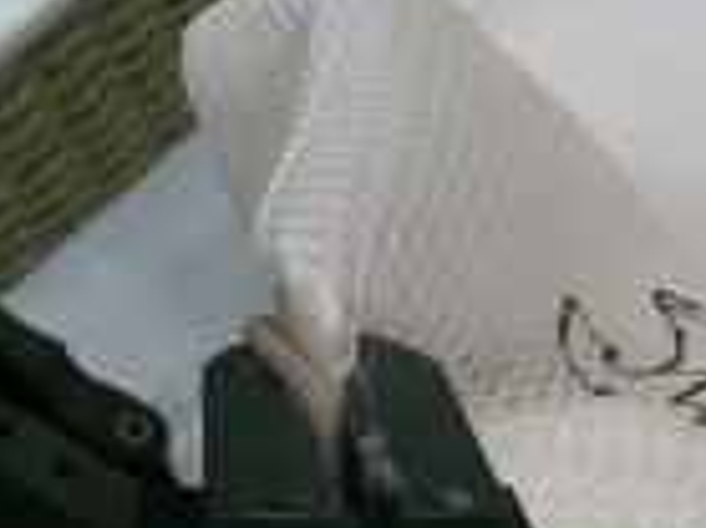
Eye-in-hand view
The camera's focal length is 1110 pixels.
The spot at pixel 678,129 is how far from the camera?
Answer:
Somewhere near 35.5 cm.
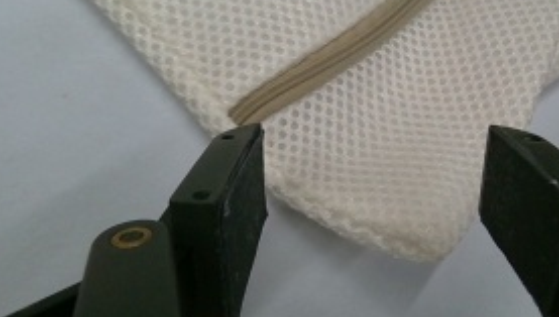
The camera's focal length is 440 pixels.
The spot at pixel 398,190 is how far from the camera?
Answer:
Somewhere near 12.9 cm.
